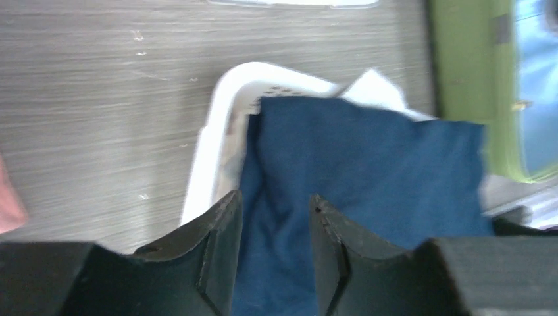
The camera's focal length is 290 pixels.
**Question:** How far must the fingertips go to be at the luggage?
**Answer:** Approximately 36.4 cm.

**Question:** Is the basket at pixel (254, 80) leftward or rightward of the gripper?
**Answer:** The answer is left.

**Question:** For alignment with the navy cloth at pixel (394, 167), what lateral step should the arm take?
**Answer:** About 11.1 cm right, I think.

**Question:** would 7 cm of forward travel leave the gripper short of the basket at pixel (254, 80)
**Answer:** yes

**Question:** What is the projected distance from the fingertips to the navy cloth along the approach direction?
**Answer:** Approximately 8.3 cm.

